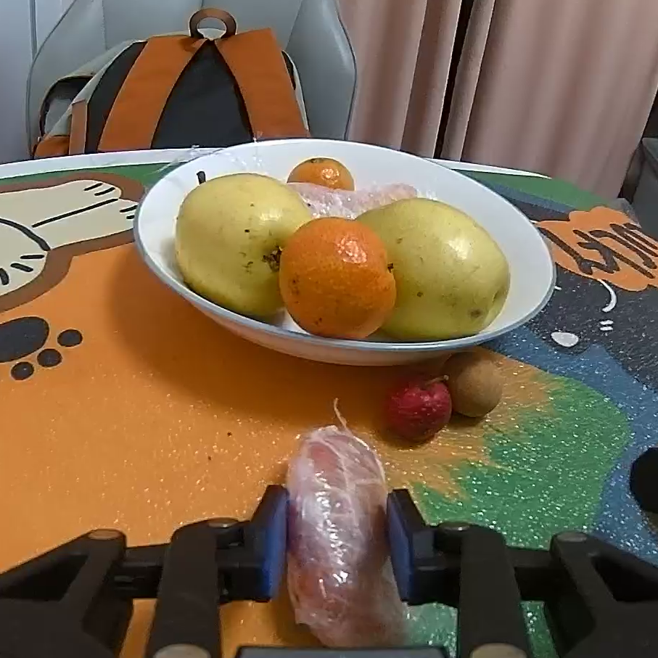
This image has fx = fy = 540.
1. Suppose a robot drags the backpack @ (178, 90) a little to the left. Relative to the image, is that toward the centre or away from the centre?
Away from the centre
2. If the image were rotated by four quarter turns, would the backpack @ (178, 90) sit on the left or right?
Left
